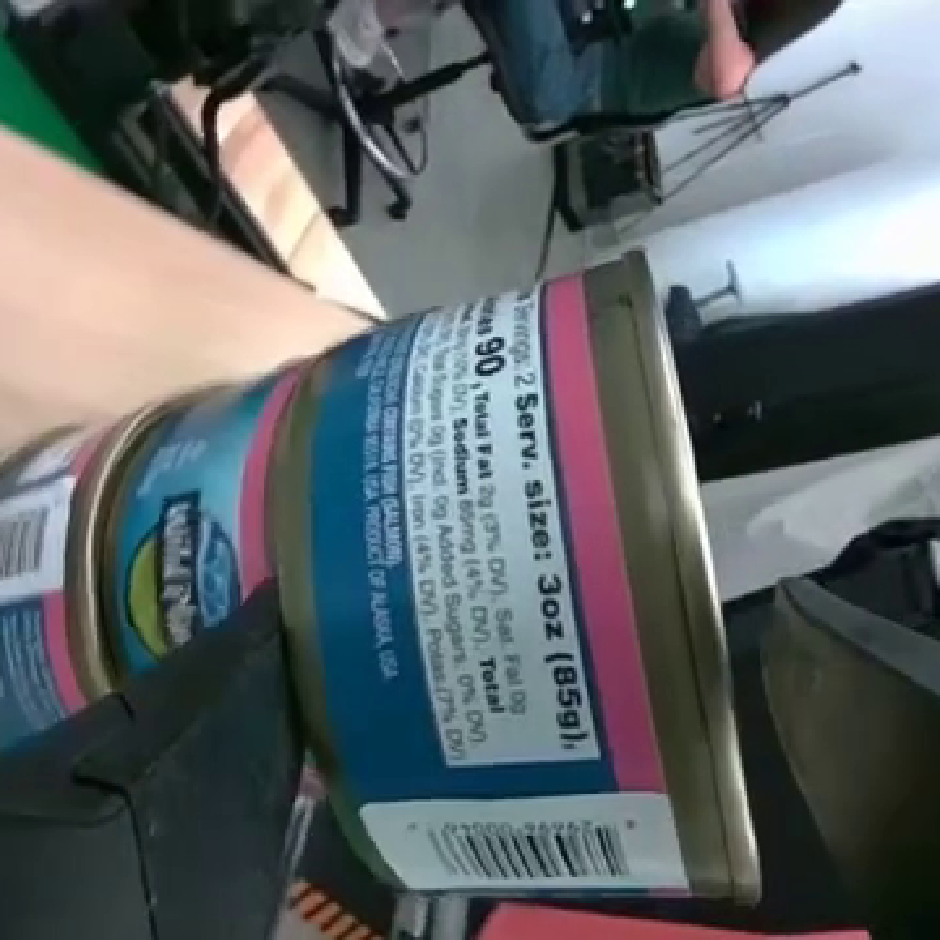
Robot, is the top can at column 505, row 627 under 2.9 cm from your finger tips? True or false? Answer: true
